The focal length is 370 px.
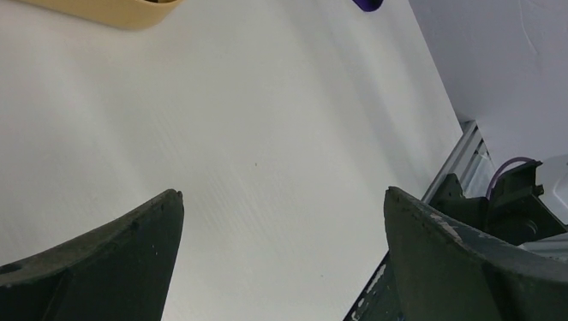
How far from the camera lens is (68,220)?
211 mm

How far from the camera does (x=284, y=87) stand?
0.36 m

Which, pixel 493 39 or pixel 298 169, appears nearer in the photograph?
pixel 298 169

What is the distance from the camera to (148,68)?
264 mm

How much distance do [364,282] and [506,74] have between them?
1.674 feet

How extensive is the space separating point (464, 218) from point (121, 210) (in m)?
0.41

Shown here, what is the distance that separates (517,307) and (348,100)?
385 millimetres

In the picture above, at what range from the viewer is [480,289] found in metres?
0.07

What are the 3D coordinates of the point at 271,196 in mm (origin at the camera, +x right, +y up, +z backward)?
(-11, -31, -321)

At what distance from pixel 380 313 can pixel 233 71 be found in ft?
0.95

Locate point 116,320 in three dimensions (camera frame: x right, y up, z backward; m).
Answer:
(-0.041, -0.039, -0.091)

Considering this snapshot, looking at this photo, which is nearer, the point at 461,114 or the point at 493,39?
the point at 493,39

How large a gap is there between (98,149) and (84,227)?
4.8 cm

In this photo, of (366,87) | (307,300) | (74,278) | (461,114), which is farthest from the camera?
(461,114)

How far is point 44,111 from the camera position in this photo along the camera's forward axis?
21.4 centimetres

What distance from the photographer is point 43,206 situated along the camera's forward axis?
0.20 m

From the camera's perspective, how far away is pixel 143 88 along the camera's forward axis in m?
0.26

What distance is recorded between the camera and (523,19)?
608mm

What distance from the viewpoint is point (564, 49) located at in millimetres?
595

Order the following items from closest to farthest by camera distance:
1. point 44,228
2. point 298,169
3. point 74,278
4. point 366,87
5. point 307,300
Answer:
point 74,278 → point 44,228 → point 307,300 → point 298,169 → point 366,87

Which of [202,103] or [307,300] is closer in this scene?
[202,103]

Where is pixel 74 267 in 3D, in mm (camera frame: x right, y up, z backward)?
(-42, -21, -75)

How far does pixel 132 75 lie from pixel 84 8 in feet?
0.16
